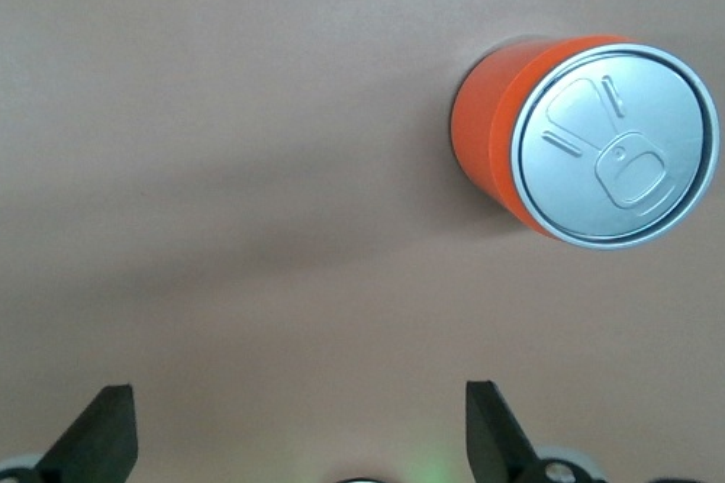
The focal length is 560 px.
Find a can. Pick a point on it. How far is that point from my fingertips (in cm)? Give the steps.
Where the fingertips would meet: at (301, 390), depth ≈ 16.4 cm
Can: at (590, 134), depth ≈ 43.2 cm
Ahead = object depth − fingertip depth = 43.2 − 16.4 = 26.8 cm
Right of the fingertips ≈ 20.6 cm
Down from the fingertips ≈ -10.0 cm
Total distance = √(ahead² + right² + down²) = √(26.8² + 20.6² + (-10.0)²) = 35.3 cm
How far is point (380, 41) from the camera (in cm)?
61.2
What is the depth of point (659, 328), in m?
0.69
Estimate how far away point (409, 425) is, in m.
0.72
